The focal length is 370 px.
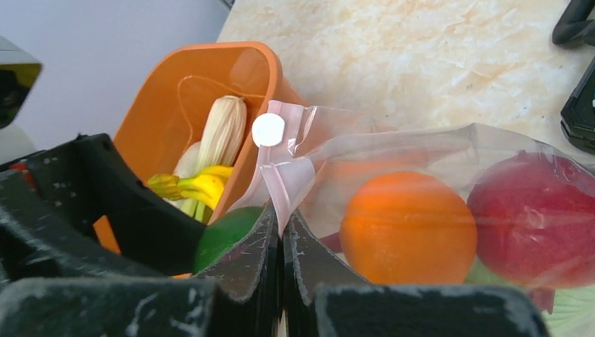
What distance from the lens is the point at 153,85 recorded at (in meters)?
0.529

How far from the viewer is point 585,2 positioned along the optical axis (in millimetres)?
367

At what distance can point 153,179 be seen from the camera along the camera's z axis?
48.9 cm

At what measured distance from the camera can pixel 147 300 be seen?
3.3 cm

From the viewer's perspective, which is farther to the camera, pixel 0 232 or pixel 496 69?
pixel 496 69

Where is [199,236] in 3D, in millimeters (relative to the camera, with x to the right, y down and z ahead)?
(-61, 42, 227)

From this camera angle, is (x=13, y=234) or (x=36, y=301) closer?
(x=36, y=301)

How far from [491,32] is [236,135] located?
1.186 ft

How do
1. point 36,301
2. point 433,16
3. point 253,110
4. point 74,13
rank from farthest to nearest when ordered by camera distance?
point 74,13 → point 253,110 → point 433,16 → point 36,301

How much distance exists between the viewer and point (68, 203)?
196mm

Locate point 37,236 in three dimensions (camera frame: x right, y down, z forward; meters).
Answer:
(-0.104, 0.027, 0.144)

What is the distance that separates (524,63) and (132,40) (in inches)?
26.67

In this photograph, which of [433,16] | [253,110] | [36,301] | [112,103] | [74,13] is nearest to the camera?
[36,301]

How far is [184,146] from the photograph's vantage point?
0.592 metres

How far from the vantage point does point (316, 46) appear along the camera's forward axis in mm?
606

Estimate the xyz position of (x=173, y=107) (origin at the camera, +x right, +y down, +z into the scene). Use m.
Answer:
(-0.193, -0.095, 0.562)

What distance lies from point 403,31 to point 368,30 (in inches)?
2.32

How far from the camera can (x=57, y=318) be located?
0.102 ft

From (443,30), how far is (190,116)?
0.390 m

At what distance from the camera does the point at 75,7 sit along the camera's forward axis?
2.084ft

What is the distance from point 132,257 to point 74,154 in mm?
73

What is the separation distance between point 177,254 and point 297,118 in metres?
0.123

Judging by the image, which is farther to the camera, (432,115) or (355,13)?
(355,13)
